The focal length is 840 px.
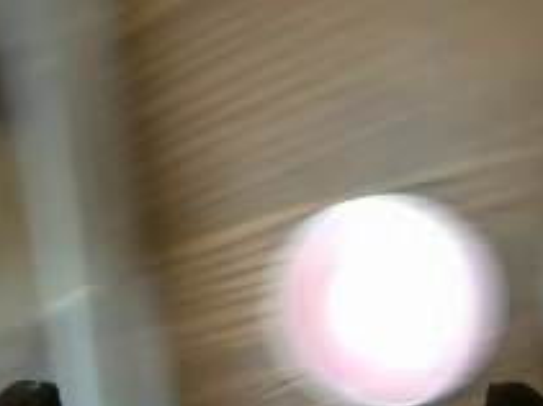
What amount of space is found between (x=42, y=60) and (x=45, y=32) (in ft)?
0.050

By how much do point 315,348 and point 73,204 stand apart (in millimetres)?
167

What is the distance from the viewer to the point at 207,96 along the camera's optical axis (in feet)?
1.354

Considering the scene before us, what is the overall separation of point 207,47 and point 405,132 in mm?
107

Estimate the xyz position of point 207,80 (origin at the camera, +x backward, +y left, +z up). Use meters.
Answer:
(-0.413, 0.032, 0.061)

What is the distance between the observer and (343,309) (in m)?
0.316

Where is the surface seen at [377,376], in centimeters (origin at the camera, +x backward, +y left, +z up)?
(-31.0, -3.8, -6.2)

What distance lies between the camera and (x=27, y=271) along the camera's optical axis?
423 millimetres

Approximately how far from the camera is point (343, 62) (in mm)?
400

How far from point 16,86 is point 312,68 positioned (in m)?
0.156

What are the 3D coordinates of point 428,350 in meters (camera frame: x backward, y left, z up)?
(-0.306, -0.056, -0.052)

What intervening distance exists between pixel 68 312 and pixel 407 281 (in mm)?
186

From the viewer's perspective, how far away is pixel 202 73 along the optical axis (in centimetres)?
41.4

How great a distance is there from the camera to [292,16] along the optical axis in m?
0.407

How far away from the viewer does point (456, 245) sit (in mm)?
306

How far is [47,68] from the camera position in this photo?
0.429m

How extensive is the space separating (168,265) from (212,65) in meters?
0.101

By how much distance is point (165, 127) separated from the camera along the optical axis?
16.36 inches
